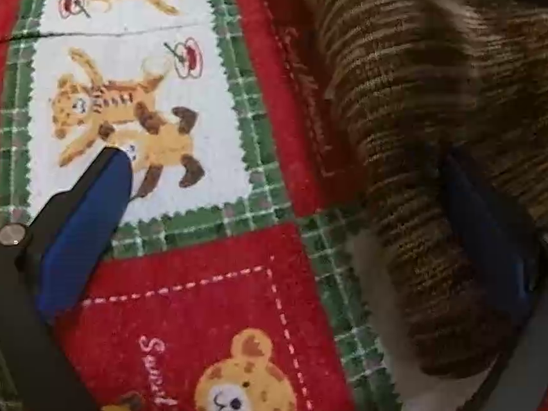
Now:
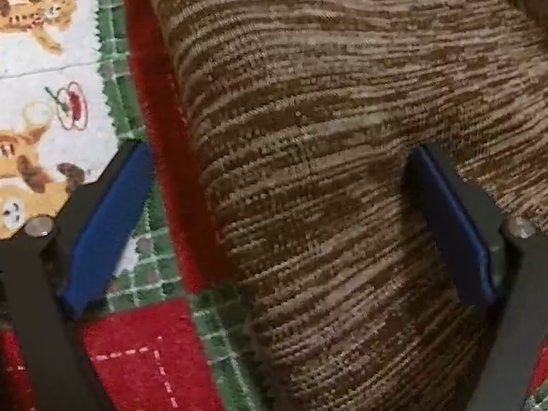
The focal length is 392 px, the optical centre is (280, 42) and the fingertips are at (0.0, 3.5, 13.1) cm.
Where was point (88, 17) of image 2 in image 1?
out of view
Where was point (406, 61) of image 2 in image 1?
[491, 32]
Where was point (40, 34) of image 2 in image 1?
out of view
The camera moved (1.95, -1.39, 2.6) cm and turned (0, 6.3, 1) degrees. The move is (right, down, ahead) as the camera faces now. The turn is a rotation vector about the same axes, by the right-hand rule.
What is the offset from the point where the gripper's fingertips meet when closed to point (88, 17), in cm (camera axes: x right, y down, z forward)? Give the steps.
In image 1: out of view, so can't triangulate
Depth by eye ≈ 14.3 cm
Right of the camera ≈ -7.7 cm
Down from the camera ≈ -1.0 cm
Offset = (right, down, depth) - fingertips = (-7.7, -1.0, 14.3) - (0.0, 3.5, 13.1) = (-7.7, -4.5, 1.2) cm
Would the fingertips close on that exact spot? no
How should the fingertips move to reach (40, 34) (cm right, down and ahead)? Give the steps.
In image 1: out of view, so can't triangulate
Depth by eye ≈ 13.0 cm
Right of the camera ≈ -9.2 cm
Down from the camera ≈ -0.3 cm
Offset = (right, down, depth) - fingertips = (-9.2, -0.3, 13.0) - (0.0, 3.5, 13.1) = (-9.2, -3.8, -0.1) cm
Would the fingertips close on that exact spot? no
